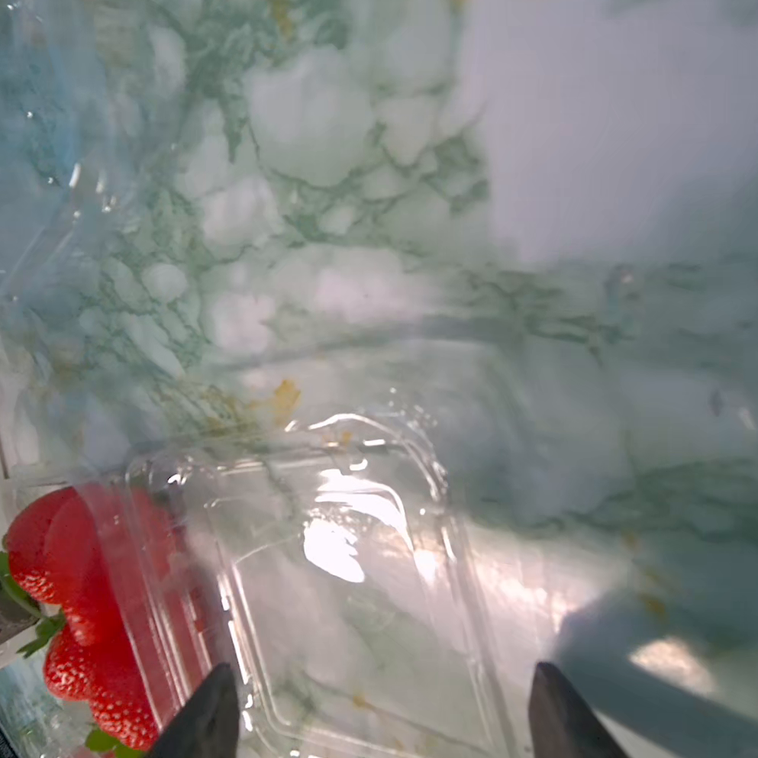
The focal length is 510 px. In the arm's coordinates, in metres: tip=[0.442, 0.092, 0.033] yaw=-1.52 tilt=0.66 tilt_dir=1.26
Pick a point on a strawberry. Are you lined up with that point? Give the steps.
Strawberry: at (27, 533)
Where the gripper would land if it went straight down: (423, 631)
Offset right in the picture: about -0.132 m
Offset up in the picture: about -0.007 m (as if seen from straight overhead; perspective puts the point's pixel above the landing spot)
Picture right, in the arm's axes = (cos(yaw), sin(yaw)) = (cos(-1.52), sin(-1.52)) = (0.051, -0.999)
Picture up, in the arm's axes = (-sin(yaw), cos(yaw)) = (0.999, 0.051)
Move = offset right * picture right + offset up * picture up = -0.132 * (0.051, -0.999) + (-0.007) * (0.999, 0.051) = (-0.014, 0.132) m
New position = tip + move = (0.442, 0.092) + (-0.014, 0.132) = (0.428, 0.224) m
Length of the move = sqrt((-0.014)^2 + 0.132^2) = 0.133 m
Lined up (within 0.02 m)? 0.133 >= 0.02, so no
